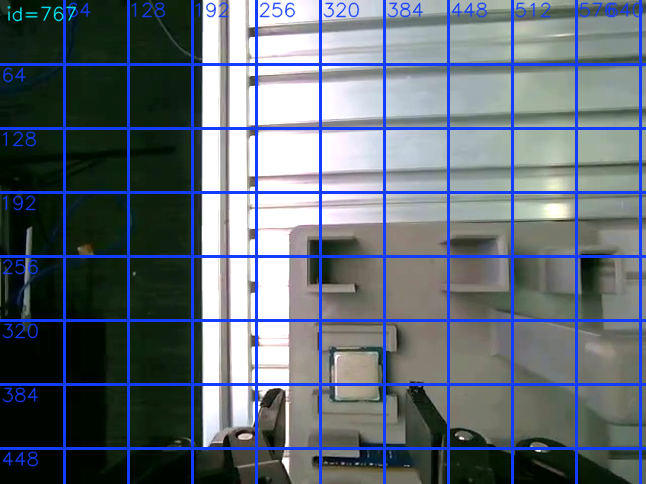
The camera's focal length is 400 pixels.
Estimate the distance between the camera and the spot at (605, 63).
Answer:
289 mm
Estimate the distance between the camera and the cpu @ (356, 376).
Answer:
268 mm
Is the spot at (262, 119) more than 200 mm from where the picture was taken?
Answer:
Yes
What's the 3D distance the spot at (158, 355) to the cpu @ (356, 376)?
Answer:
1052 mm
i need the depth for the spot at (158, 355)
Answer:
1161 mm
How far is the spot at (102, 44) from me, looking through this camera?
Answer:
1239 mm
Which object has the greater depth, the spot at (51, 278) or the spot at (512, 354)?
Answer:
The spot at (51, 278)
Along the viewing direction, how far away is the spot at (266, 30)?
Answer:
314 mm
